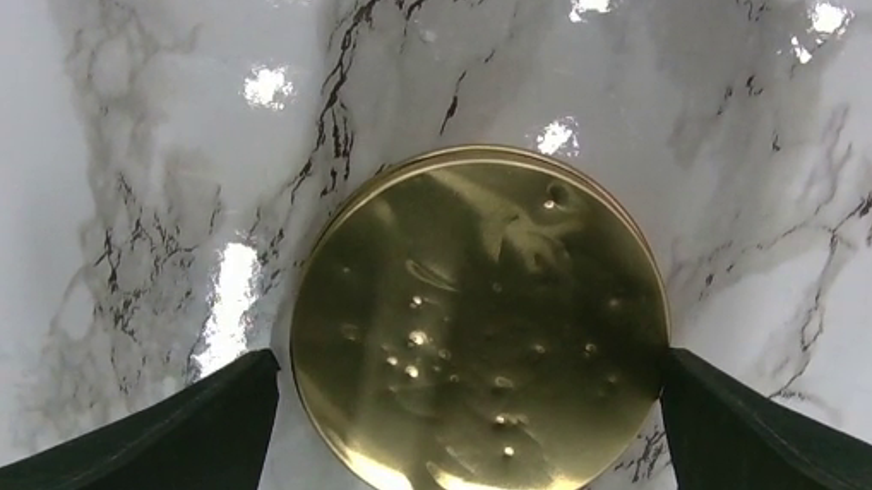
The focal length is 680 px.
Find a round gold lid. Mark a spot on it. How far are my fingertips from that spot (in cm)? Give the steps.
Where the fingertips would meet: at (467, 367), depth ≈ 14.9 cm
Round gold lid: at (480, 321), depth ≈ 14.7 cm
Forward = object depth − fingertip depth = 14.7 − 14.9 = -0.2 cm
Right of the fingertips ≈ 0.3 cm
Down from the fingertips ≈ -1.0 cm
Total distance = √(forward² + right² + down²) = √((-0.2)² + 0.3² + (-1.0)²) = 1.1 cm
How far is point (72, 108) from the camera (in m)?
0.140
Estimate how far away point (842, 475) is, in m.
0.080
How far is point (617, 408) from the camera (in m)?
0.155
